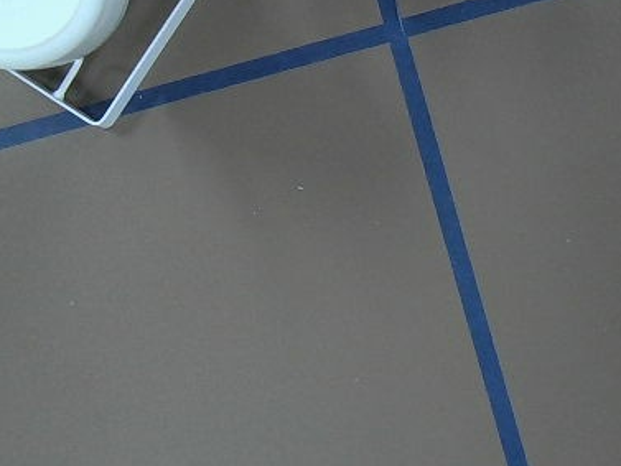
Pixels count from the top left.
Input: Judging from the image, how far is the spot at pixel [45, 168] from the spot at pixel [460, 269]? I need it in centimeters. Answer in JSON.
Output: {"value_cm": 21.5}
Input: Along the viewing direction, how far away is the spot at pixel [490, 358]? I need it in centimeters. Answer in JSON.
Output: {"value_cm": 38.5}
Input: Camera-to-spot at pixel [381, 125] range? I need it in centimeters. Answer in JSON.
Output: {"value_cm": 38.3}
Input: distance from camera to the spot at pixel [45, 168]? I need it in centimeters. Answer in JSON.
Output: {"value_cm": 39.5}
Input: Checking: how far is the spot at pixel [560, 376] from the spot at pixel [490, 358]? I need it in centimeters. Answer in JSON.
Output: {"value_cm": 3.7}
Input: How far does the camera sit from the spot at pixel [419, 116]? I need it in centimeters. Answer in JSON.
Output: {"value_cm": 38.2}
Input: Could you estimate how far the spot at pixel [560, 376] is from the camera? I need it in centimeters. Answer in JSON.
Output: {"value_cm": 38.3}
Input: Looking at this photo, what's the depth of the spot at pixel [206, 206]? I need it in centimeters. Answer in JSON.
Output: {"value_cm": 39.1}
